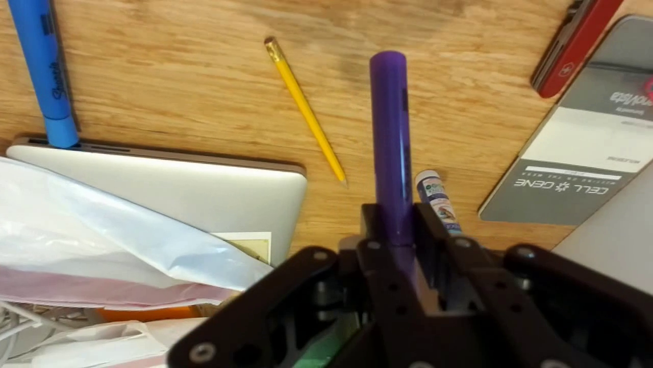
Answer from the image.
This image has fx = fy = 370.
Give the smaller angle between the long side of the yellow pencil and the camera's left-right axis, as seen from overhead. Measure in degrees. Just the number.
60

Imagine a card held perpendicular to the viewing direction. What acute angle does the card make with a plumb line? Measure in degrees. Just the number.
44

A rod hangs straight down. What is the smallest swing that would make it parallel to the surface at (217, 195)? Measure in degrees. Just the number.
88

